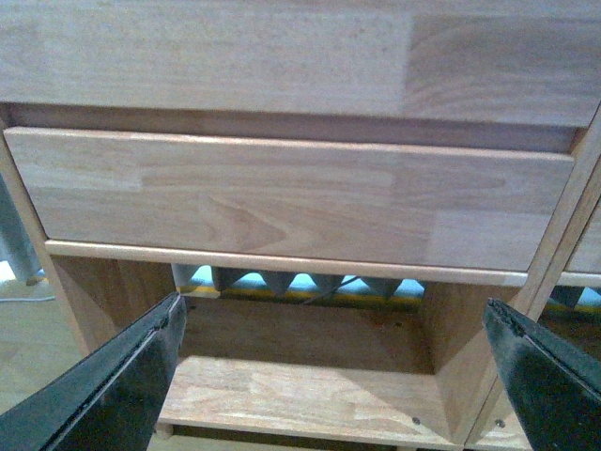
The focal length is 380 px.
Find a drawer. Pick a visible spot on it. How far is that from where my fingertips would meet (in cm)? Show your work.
Where the fingertips would meet: pixel (333, 310), depth ≈ 10.2 cm
Drawer: pixel (283, 197), depth ≈ 37.9 cm
Forward = object depth − fingertip depth = 37.9 − 10.2 = 27.7 cm
Right of the fingertips ≈ -2.6 cm
Down from the fingertips ≈ -5.5 cm
Distance = √(forward² + right² + down²) = √(27.7² + (-2.6)² + (-5.5)²) = 28.4 cm
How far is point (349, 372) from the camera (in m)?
0.740
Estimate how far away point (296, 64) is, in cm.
30.9
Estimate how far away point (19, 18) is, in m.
0.306
